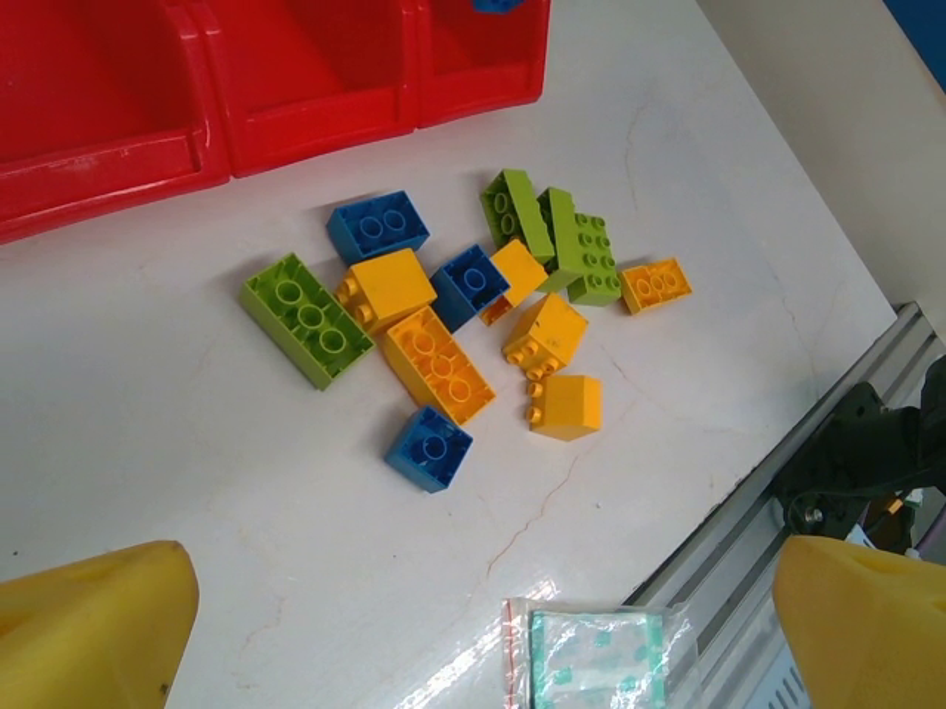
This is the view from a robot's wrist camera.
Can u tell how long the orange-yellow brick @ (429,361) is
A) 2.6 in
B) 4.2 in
A) 2.6 in
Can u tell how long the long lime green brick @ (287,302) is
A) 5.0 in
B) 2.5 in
B) 2.5 in
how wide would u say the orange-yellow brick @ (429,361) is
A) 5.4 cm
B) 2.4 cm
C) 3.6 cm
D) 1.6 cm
C) 3.6 cm
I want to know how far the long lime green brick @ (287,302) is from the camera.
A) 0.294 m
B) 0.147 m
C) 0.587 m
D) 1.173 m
A) 0.294 m
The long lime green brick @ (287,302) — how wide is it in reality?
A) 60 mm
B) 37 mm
B) 37 mm
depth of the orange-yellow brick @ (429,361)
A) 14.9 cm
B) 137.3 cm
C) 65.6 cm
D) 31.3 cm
D) 31.3 cm
